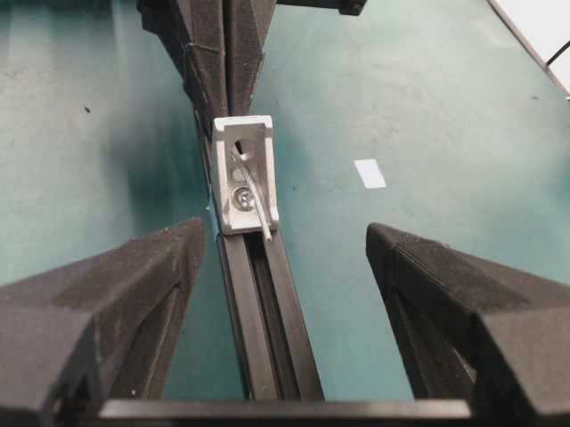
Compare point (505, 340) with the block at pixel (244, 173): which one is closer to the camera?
point (505, 340)
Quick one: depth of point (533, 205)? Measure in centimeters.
26.3
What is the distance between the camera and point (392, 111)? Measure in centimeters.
29.6
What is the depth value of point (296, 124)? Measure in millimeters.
281
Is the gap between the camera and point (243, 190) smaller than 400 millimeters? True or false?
true
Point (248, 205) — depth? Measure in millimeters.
191
